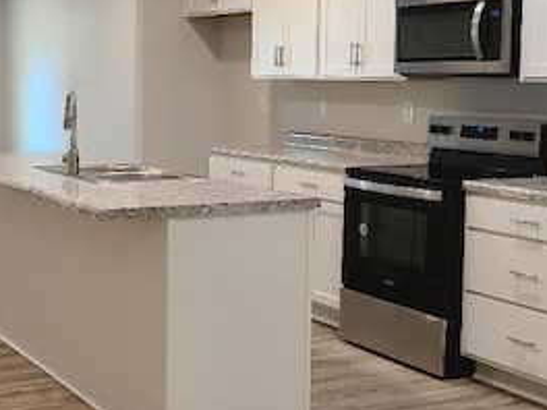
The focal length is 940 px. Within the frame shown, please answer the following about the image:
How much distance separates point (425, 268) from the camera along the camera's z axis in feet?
14.2

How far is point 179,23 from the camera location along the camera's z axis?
22.5 feet

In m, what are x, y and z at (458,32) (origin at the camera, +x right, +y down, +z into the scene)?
(0.85, -0.80, 4.47)

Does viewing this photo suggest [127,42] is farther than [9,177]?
Yes

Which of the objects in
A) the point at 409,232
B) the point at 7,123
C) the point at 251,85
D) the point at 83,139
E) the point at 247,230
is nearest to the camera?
the point at 247,230

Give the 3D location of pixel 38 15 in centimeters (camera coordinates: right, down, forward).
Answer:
(-239, -194, 929)

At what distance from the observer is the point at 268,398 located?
348 cm

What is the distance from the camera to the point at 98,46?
308 inches

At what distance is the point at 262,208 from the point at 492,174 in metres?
1.51

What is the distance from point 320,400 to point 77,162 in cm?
143

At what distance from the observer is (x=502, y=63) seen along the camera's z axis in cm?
432

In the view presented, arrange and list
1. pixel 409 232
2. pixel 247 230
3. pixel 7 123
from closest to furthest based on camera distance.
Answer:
pixel 247 230 < pixel 409 232 < pixel 7 123

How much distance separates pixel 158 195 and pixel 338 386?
1.37 m

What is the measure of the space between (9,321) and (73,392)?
2.67 ft

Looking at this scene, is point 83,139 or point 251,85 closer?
point 251,85

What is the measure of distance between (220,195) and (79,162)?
1.18 metres

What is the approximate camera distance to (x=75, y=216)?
3.82m

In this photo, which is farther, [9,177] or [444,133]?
[444,133]

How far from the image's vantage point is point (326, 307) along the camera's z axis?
523 cm

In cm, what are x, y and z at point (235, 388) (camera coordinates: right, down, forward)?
(-14, 64, 339)

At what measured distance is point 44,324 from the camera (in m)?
4.13

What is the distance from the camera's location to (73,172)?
157 inches

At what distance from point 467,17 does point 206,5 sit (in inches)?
104
